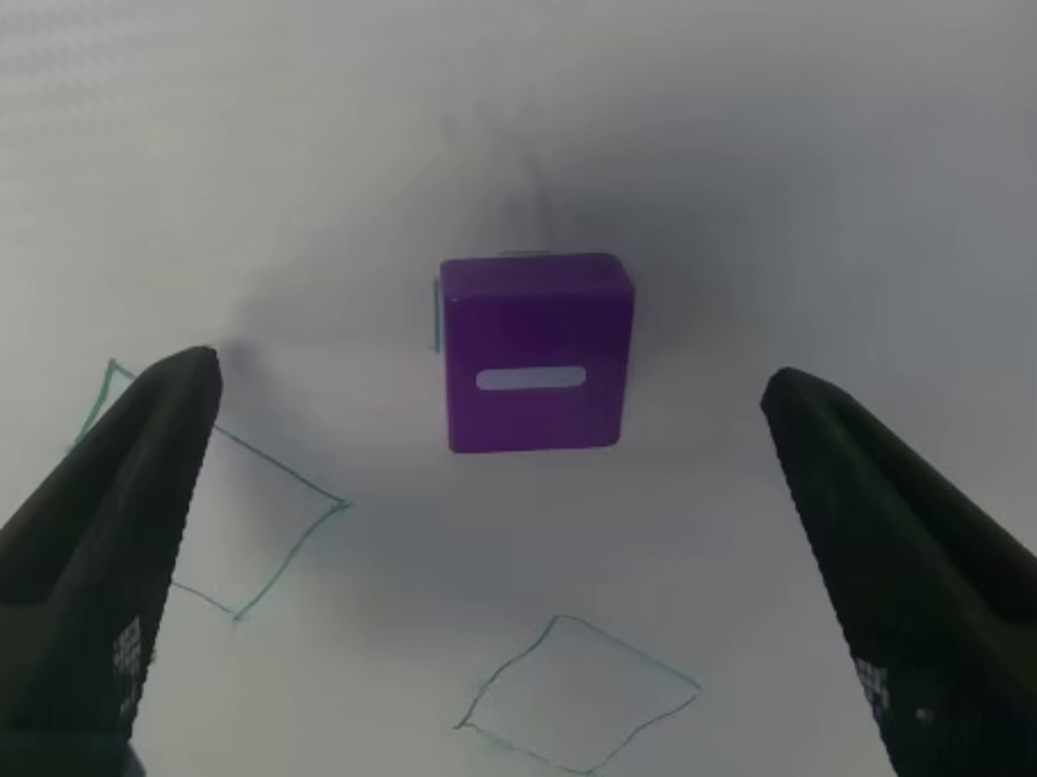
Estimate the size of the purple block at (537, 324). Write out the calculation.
Real size ≈ 3.3 cm
Endpoints: (535, 255), (541, 451)
Size in the image = √((541 - 535)² + (451 - 255)²) = 196 px
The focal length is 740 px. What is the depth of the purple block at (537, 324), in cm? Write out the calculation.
Distance = focal length × real size / size in the image = 740 × 3.3 / 196 = 12.5 cm
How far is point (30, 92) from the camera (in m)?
0.11
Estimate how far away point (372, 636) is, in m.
0.17
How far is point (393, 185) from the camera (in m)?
0.12
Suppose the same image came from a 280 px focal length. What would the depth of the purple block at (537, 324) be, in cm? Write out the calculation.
Distance = focal length × real size / size in the image = 280 × 3.3 / 196 = 4.7 cm
